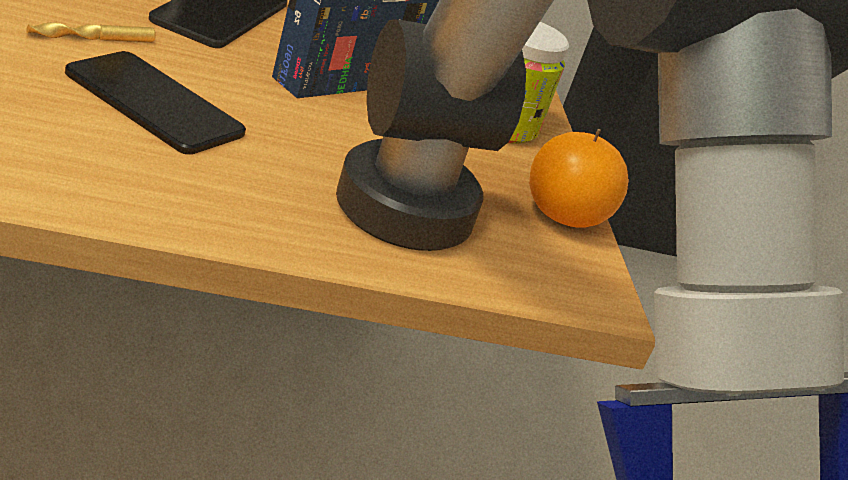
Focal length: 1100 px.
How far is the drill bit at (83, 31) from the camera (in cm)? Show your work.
Physical size ≈ 10.5 cm
Opposite edges: (27, 28), (155, 35)
Apparent size = √((155 - 27)² + (35 - 28)²) = 128 px
Distance = focal length × physical size / apparent size = 1100 × 10.5 / 128 = 90.2 cm
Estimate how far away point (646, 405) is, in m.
0.406
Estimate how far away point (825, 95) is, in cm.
39.9
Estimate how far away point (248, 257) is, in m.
0.729
